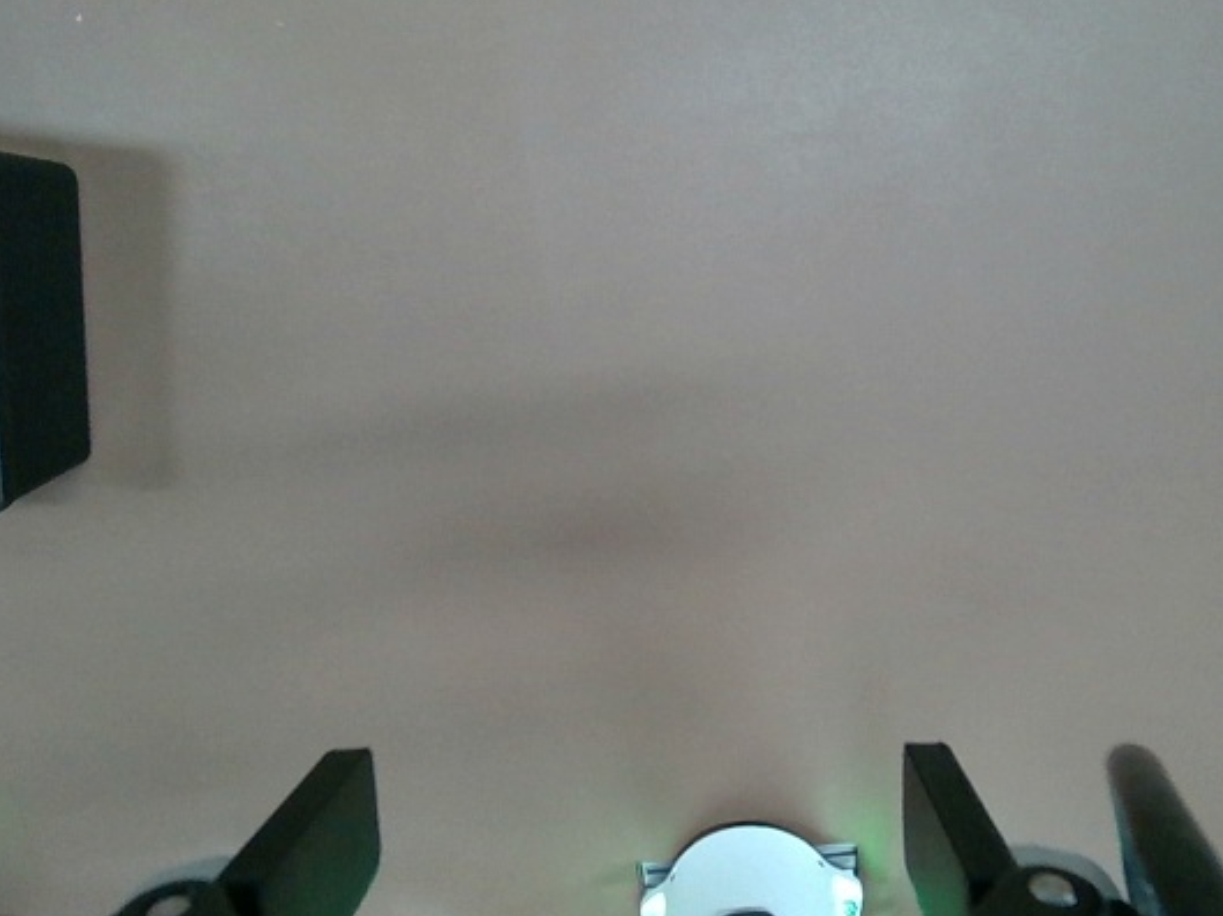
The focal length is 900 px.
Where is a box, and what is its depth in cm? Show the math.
Location: (21, 327)
Edge pixels: (21, 156), (21, 496)
Size in the image = 496 - 156 = 340 px
Real size: about 22.5 cm
Distance from the camera = focal length * real size / size in the image = 900 * 22.5 / 340 = 59.6 cm
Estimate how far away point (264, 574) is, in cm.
71.0
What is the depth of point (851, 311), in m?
0.646
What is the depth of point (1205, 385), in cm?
65.2
